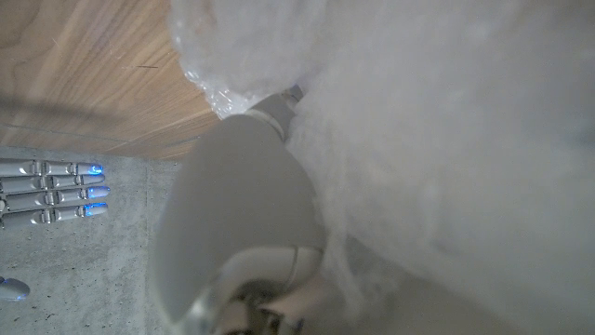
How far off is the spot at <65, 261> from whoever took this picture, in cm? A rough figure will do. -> Around 56 cm.
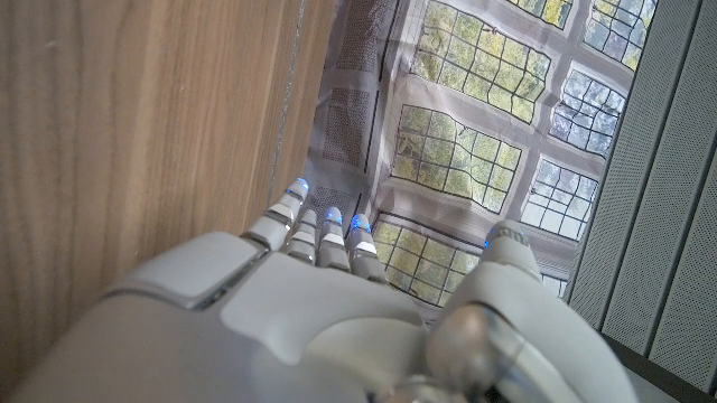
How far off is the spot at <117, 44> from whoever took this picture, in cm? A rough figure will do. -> Around 12 cm.
